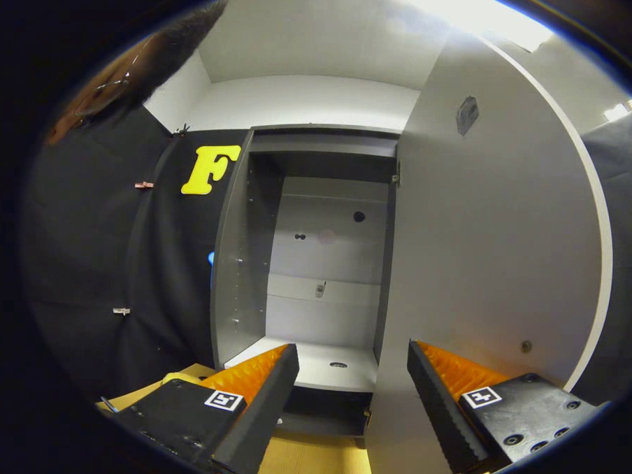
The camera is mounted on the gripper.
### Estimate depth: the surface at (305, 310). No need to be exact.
682 mm.

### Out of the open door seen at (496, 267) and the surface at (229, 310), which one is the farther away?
The surface at (229, 310).

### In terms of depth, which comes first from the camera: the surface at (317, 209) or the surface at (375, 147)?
The surface at (375, 147).

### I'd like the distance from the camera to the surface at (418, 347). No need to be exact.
117 mm.

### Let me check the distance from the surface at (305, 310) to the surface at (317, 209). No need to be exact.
373 mm.

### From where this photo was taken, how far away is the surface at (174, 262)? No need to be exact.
804 mm.

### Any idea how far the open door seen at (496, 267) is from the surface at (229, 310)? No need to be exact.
492 mm.

